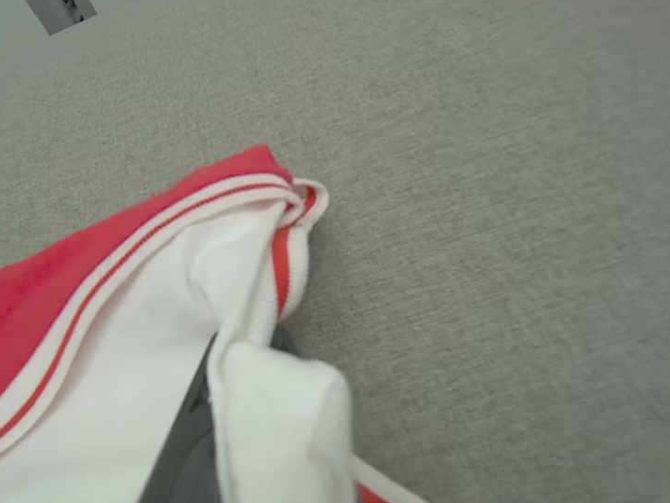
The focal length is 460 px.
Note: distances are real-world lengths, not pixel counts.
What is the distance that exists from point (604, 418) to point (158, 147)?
0.174 metres

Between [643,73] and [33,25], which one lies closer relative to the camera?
[643,73]

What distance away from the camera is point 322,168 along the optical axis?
0.555 feet

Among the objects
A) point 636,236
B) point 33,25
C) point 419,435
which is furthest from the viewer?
point 33,25

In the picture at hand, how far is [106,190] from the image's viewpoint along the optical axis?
0.178 m

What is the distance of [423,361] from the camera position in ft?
0.416

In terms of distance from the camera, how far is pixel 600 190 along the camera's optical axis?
150mm

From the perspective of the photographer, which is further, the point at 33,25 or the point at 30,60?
the point at 33,25

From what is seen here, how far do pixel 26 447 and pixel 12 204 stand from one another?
0.383ft

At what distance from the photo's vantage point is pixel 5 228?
17.4cm

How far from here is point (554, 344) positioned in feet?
0.413

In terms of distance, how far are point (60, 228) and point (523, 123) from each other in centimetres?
17.3

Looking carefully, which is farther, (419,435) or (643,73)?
(643,73)

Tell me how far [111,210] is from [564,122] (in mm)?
163

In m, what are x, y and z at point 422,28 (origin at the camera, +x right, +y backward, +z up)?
(0.037, -0.210, 0.096)

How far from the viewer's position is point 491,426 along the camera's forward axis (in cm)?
11.7

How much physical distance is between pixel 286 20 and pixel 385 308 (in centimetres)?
16.9

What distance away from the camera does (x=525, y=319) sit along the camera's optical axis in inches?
5.13

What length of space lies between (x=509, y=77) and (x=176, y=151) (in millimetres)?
129

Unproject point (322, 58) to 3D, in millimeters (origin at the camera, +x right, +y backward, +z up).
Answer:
(-6, -209, 85)

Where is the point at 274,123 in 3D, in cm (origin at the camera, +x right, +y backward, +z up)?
(-2.4, -18.6, 5.1)

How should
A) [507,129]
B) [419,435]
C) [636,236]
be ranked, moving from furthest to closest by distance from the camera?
1. [507,129]
2. [636,236]
3. [419,435]

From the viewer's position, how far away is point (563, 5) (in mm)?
206
